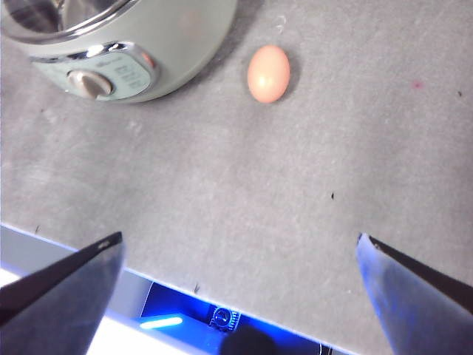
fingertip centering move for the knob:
0.141m left / 0.039m up
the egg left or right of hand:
right
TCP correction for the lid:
0.215m left / 0.097m up
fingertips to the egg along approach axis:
0.230m
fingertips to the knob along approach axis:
0.208m
